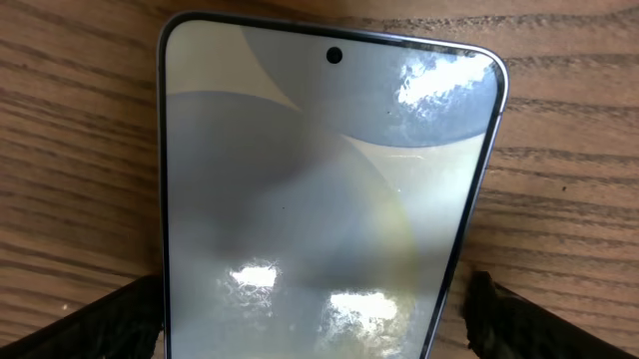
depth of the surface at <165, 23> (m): 0.074
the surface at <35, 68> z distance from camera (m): 0.078
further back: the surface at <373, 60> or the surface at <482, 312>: surface at <482, 312>
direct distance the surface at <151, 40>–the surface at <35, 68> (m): 0.030
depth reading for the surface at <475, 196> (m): 0.082
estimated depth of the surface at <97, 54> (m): 0.077
